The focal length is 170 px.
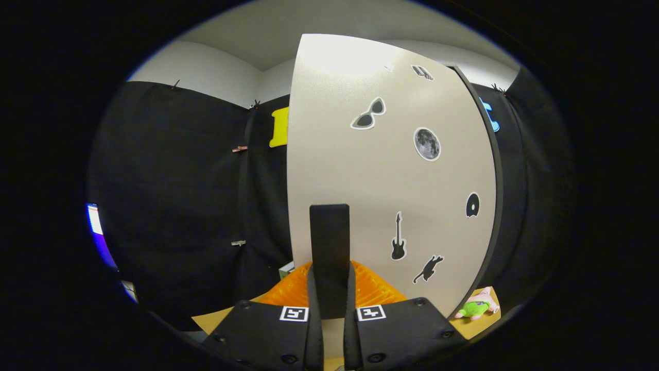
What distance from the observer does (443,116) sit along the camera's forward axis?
0.17 meters

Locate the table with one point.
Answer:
[216, 319]

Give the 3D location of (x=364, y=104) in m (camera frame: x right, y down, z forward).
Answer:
(0.036, -0.116, 0.169)

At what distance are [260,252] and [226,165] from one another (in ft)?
2.60

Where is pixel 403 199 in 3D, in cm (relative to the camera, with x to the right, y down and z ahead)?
(7.5, 0.9, 17.0)

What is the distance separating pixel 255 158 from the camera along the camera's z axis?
1175mm

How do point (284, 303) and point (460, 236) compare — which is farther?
point (460, 236)

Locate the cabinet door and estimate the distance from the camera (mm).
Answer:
(391, 175), 170 mm

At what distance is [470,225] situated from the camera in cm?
17.0

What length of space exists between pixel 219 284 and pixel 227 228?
0.50 m

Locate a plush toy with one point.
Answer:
(478, 305)

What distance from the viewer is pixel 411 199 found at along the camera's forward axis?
170 millimetres

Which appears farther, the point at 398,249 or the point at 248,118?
the point at 248,118

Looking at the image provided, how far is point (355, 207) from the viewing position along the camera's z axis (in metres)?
0.17

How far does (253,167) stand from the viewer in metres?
1.18

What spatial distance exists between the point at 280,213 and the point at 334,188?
1.02m

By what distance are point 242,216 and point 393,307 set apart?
130.8 centimetres

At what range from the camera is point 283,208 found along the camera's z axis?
1.10 m

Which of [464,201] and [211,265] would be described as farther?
[211,265]

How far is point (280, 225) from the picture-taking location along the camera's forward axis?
3.618 feet
